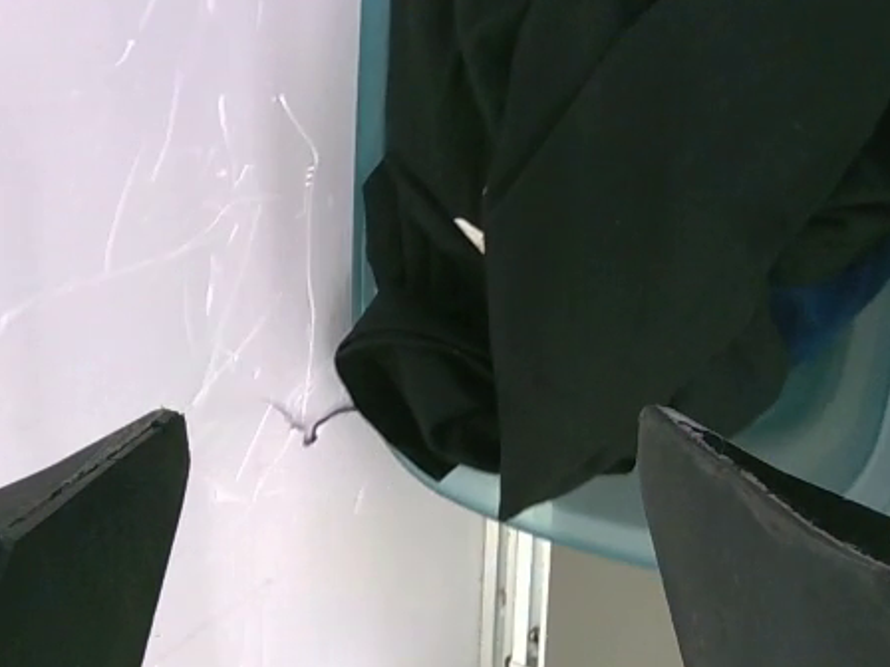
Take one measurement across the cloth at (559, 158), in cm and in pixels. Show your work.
Actual size ~ 18.3 cm
Edge pixels: (388, 133), (826, 198)
Size in pixels = sqrt((826 - 388)**2 + (198 - 133)**2) = 443 px
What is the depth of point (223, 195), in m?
0.323
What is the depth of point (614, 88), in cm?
27.3
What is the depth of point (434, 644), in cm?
49.8
